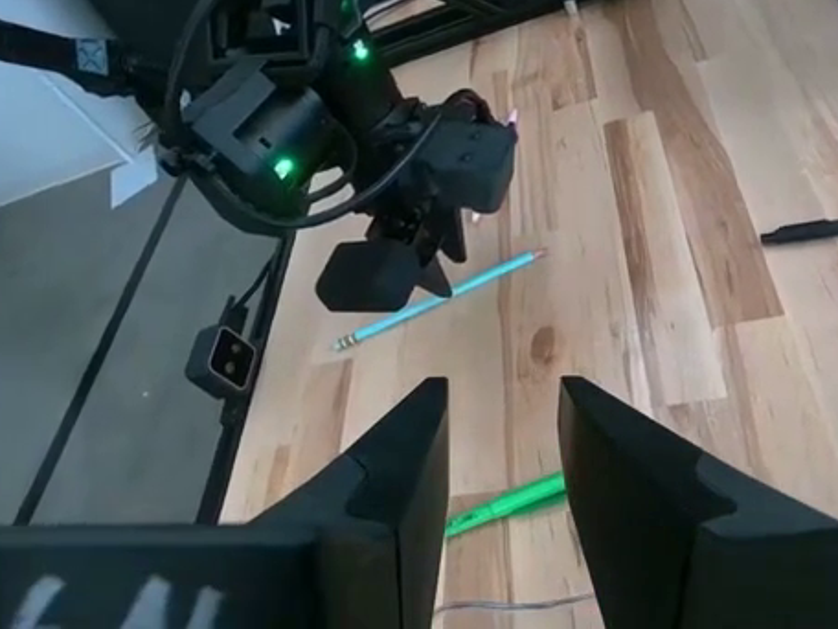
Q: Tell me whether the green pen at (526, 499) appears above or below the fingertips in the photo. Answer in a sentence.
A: In the photo, the green pen at (526, 499) is below the fingertips.
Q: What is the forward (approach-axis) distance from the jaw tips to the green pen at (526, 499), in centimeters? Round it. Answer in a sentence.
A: Depth-wise, along the approach, the green pen at (526, 499) lies in front of the fingers by 19 centimetres.
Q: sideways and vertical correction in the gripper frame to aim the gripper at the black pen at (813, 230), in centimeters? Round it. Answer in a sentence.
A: To line the gripper up with the black pen at (813, 230) in its own frame, it should move 22 centimetres right and 4 centimetres down.
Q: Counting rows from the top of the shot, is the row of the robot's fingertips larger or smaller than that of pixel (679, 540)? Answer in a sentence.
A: The row number is smaller for the robot's fingertips.
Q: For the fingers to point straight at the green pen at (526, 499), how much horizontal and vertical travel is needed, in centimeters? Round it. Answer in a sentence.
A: The end effector points straight at the green pen at (526, 499) after shifting 3 centimetres right and 18 centimetres down.
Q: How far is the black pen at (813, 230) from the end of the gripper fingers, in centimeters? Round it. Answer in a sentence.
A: Measured from the fingertips, the black pen at (813, 230) is 36 centimetres away.
